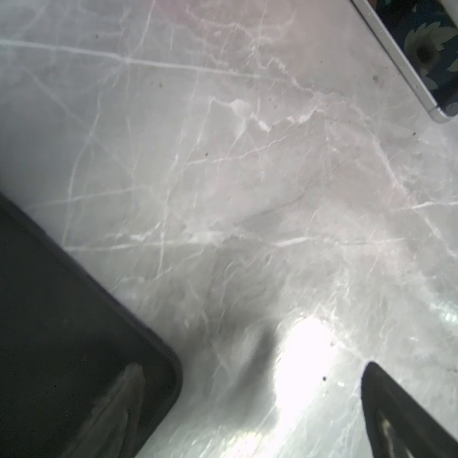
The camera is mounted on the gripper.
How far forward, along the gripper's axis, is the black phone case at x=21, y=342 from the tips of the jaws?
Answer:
The forward distance from the fingertips along the tool axis to the black phone case at x=21, y=342 is 0.5 in.
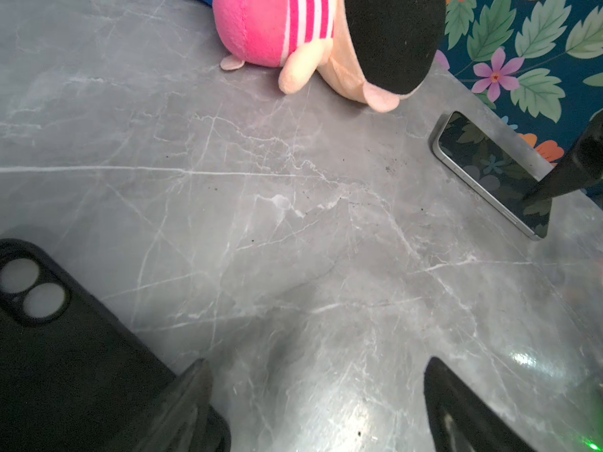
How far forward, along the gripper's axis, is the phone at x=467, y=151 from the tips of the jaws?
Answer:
The forward distance from the fingertips along the tool axis to the phone at x=467, y=151 is 8.1 in.
